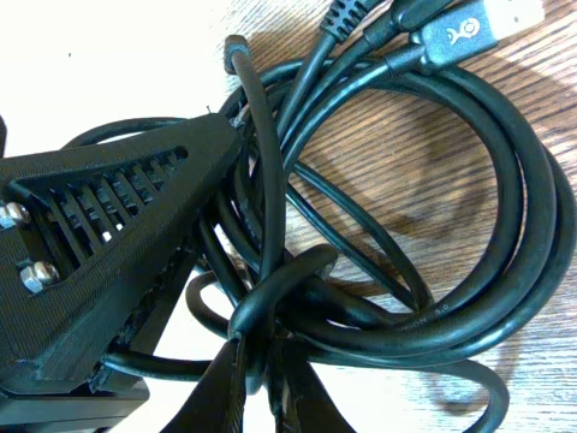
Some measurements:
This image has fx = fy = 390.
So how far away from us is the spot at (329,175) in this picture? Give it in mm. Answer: 170
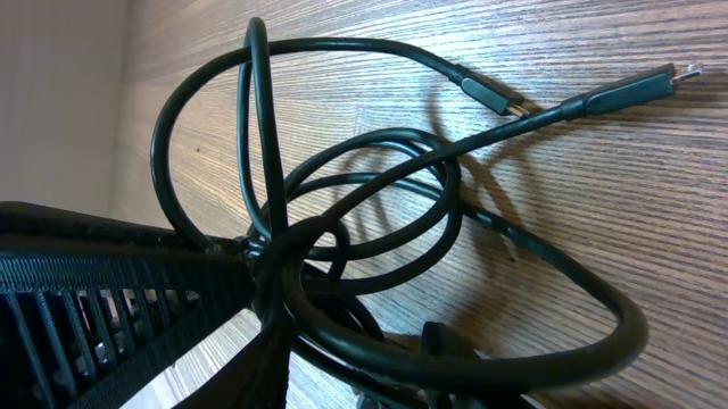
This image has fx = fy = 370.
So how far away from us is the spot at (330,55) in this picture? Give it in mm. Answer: 225
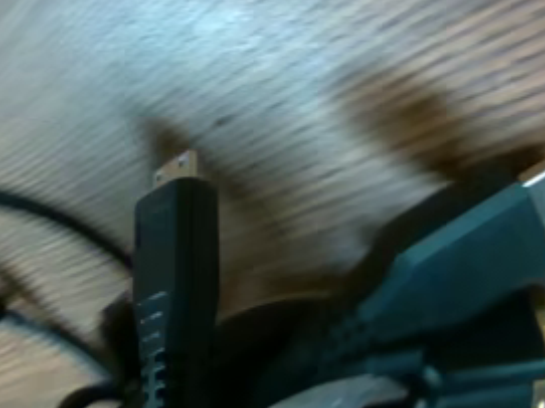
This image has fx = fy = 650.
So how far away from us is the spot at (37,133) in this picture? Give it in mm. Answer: 179
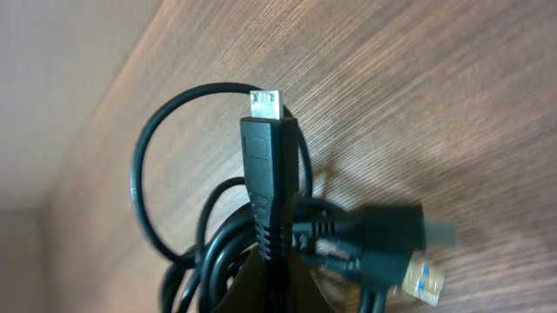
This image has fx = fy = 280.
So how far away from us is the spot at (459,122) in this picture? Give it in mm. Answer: 155
